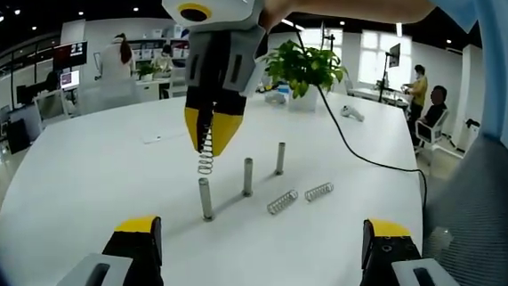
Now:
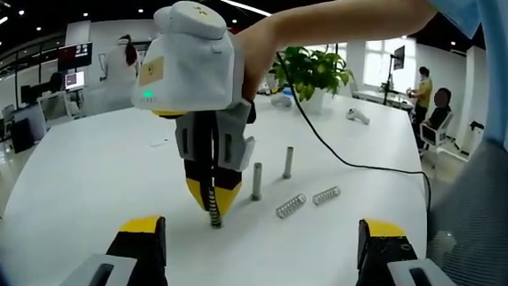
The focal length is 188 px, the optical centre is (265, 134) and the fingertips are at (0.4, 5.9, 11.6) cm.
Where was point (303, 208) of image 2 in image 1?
[295, 205]
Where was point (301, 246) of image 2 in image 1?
[292, 242]
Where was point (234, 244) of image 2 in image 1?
[227, 240]
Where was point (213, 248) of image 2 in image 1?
[205, 243]
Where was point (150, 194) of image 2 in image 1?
[145, 192]
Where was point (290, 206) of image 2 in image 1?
[282, 202]
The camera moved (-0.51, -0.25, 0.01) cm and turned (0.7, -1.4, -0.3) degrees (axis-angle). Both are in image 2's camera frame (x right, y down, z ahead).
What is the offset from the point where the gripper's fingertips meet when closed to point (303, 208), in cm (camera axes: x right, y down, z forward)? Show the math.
Same point in image 1: (295, 205)
Lens distortion: small
With the camera's turn undone = (295, 205) rotated by (-0.7, 1.4, 0.3) degrees = (300, 208)
Disparity in x = 300 - 303 = -3 px, too small to triangulate
Depth by eye ≈ 25.5 cm
Right of the camera ≈ 5.5 cm
Down from the camera ≈ 10.8 cm
From the fingertips = (right, down, depth) - fingertips = (5.5, 10.8, 25.5) - (0.4, 5.9, 11.6) = (5.1, 4.9, 13.9) cm
Between the fingers? no
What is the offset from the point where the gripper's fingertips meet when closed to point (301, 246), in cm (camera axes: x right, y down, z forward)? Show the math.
Same point in image 1: (292, 242)
Lens distortion: too large to triangulate
Depth by eye ≈ 18.8 cm
Right of the camera ≈ 4.1 cm
Down from the camera ≈ 13.0 cm
From the fingertips = (right, down, depth) - fingertips = (4.1, 13.0, 18.8) - (0.4, 5.9, 11.6) = (3.7, 7.1, 7.2) cm
Between the fingers? no
